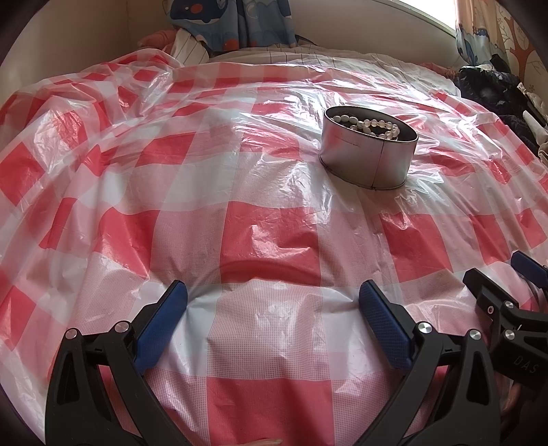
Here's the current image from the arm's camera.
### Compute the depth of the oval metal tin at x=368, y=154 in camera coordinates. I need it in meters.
0.153 m

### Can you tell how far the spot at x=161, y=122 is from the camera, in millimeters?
230 mm

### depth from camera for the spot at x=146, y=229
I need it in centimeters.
13.3 cm

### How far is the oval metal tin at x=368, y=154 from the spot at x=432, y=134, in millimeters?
195 mm

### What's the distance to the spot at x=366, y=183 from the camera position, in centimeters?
16.9 cm

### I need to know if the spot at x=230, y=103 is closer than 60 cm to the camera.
yes

